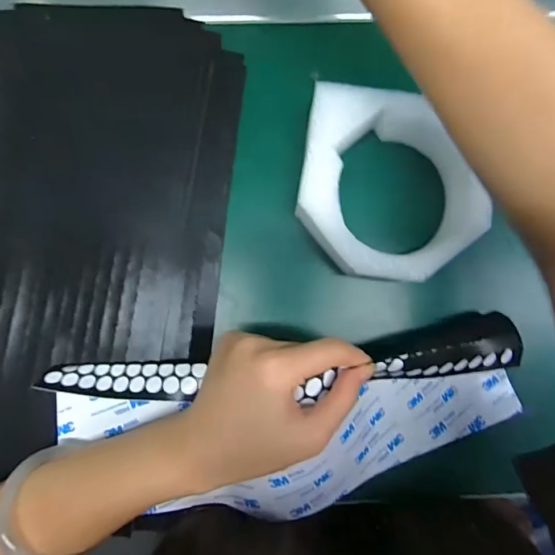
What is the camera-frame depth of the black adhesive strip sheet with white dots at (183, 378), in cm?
24.0
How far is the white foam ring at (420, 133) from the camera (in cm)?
25.6
